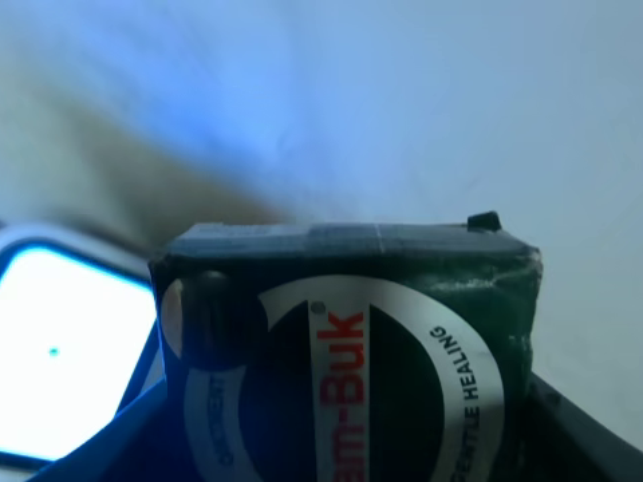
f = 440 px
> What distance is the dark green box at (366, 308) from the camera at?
Depth: 6.5 cm.
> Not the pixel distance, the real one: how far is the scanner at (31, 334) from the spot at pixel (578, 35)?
approx 24.0 cm
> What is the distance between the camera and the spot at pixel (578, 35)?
About 15.2 cm from the camera.
